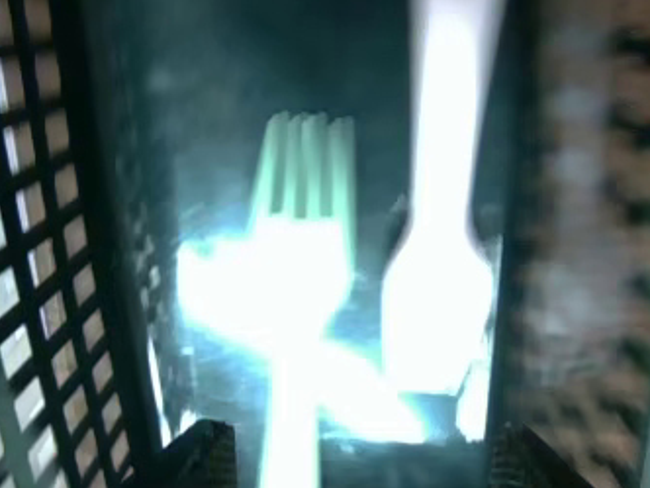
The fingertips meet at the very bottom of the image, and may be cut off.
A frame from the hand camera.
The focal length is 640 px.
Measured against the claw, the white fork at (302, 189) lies left.
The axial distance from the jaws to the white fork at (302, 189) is 7.8 centimeters.
